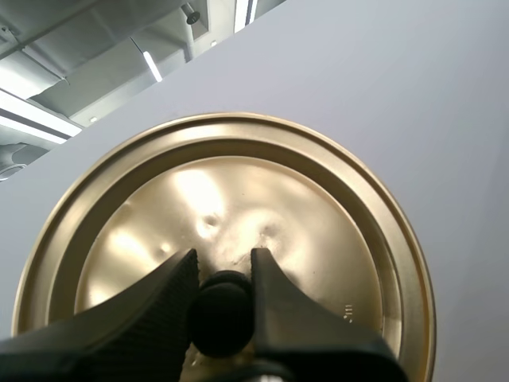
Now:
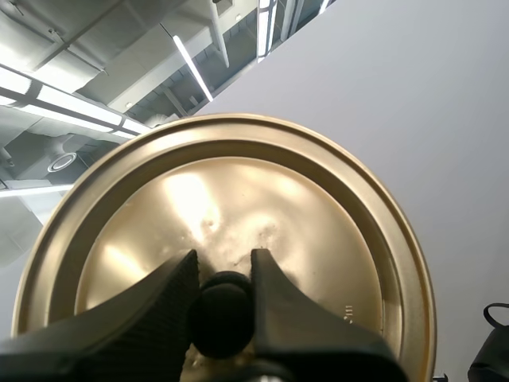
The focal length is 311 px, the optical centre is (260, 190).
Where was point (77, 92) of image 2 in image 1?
[33, 99]
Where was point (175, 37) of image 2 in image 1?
[145, 52]
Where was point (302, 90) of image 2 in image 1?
[254, 84]
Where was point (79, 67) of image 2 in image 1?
[36, 72]
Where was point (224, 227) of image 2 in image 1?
moved
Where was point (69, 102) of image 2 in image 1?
[22, 108]
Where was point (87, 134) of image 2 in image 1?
[42, 146]
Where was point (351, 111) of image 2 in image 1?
[308, 111]
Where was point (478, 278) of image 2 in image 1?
[446, 310]
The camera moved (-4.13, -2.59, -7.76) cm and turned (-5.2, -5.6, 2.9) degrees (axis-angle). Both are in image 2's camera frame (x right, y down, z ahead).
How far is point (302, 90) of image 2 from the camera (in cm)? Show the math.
In image 1: (254, 84)
Lens distortion: small
Without the rotation = (254, 84) rotated by (5.2, 5.6, -2.9) degrees = (278, 51)
Parallax in y = 51 - 90 = -39 px
Pixels from centre = 51 - 190 = -139 px
Depth = (focal length × move down - pixels from centre × move ahead) / parallax = (311 × (-2.59) - (-139) × (-7.76)) / (-39) = (-805.49 - 1078.64) / (-39) = -1884.13 / (-39) = 48.3 cm
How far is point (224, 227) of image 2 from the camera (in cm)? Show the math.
In image 1: it moved, so can't triangulate
Depth by eye ≈ 15.3 cm
